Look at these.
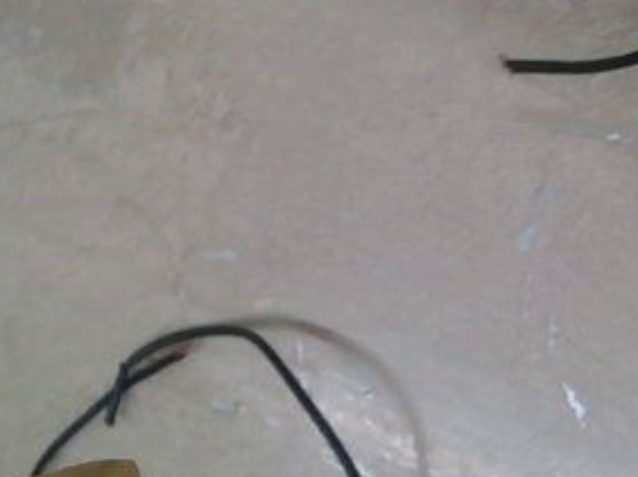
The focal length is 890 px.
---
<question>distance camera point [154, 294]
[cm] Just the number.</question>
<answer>29</answer>
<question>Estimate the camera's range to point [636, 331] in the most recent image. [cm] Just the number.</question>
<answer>22</answer>
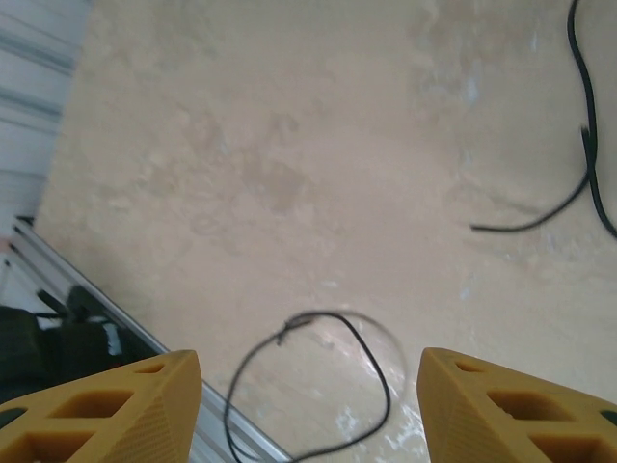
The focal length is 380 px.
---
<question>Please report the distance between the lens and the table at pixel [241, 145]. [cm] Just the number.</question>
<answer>35</answer>
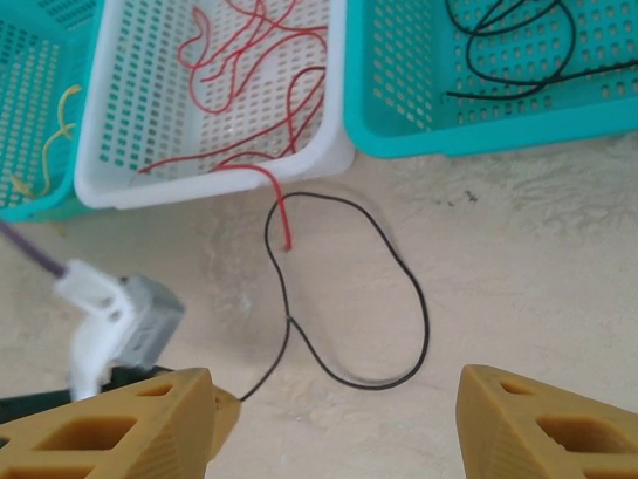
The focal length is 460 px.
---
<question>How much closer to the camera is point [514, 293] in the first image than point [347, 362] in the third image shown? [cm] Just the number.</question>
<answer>13</answer>
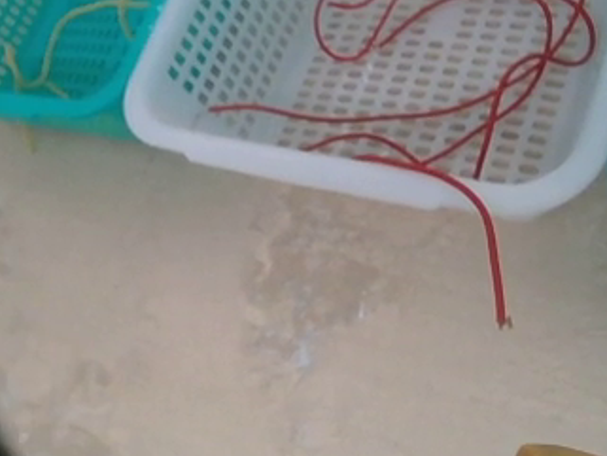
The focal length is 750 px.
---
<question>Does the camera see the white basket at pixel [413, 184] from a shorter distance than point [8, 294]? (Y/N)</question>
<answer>Y</answer>
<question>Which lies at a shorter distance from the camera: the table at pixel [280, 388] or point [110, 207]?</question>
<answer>table at pixel [280, 388]</answer>
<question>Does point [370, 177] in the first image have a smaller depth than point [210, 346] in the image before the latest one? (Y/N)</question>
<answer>Y</answer>
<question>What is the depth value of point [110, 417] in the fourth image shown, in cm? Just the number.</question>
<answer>47</answer>
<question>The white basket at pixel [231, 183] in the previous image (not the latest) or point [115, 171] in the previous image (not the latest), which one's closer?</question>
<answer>white basket at pixel [231, 183] in the previous image (not the latest)</answer>
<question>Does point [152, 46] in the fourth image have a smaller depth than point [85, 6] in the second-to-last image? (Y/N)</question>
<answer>Y</answer>
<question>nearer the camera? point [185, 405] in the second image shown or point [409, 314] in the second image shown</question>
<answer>point [185, 405] in the second image shown</answer>
